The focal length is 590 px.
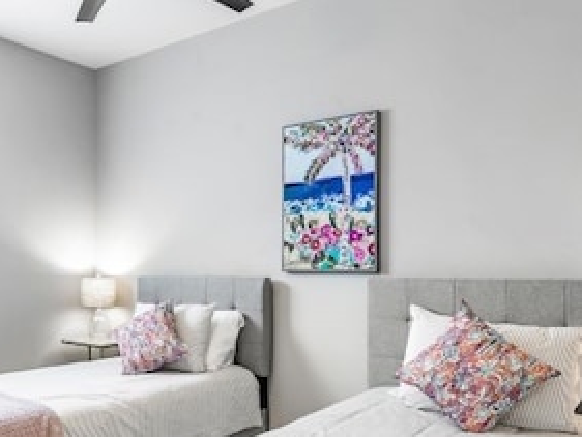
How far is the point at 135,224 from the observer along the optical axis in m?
4.38

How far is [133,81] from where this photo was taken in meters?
4.48

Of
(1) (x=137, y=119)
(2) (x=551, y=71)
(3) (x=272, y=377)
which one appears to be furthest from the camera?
(1) (x=137, y=119)

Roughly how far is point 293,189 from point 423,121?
808mm

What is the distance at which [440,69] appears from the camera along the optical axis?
3.36 m

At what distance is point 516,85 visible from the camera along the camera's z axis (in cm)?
318

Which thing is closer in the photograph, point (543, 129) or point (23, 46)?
point (543, 129)

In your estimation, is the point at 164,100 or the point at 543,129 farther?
the point at 164,100

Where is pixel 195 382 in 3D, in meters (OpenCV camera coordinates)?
(-0.52, 0.89, 3.08)

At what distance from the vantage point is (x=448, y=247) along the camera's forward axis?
10.8 ft

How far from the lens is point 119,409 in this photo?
254 cm

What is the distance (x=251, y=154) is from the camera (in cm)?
389

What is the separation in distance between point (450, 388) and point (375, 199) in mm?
1251

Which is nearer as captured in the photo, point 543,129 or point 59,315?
point 543,129

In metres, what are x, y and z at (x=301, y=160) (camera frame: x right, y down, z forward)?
(0.03, -0.34, 3.67)

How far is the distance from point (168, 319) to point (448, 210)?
165 cm

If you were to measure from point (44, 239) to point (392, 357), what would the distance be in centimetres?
262

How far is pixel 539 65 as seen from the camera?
10.3 feet

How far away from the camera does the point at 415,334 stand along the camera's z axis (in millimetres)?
2949

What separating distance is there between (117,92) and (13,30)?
3.13ft

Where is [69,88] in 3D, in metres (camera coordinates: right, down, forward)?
(-1.75, -1.03, 4.47)

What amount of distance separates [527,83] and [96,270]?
10.5ft

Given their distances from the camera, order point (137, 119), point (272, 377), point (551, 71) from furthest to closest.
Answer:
1. point (137, 119)
2. point (272, 377)
3. point (551, 71)
